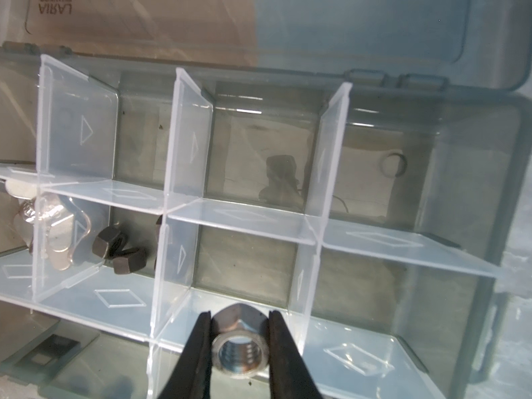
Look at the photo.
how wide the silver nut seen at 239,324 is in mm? 19 mm
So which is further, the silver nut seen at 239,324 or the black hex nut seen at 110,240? The black hex nut
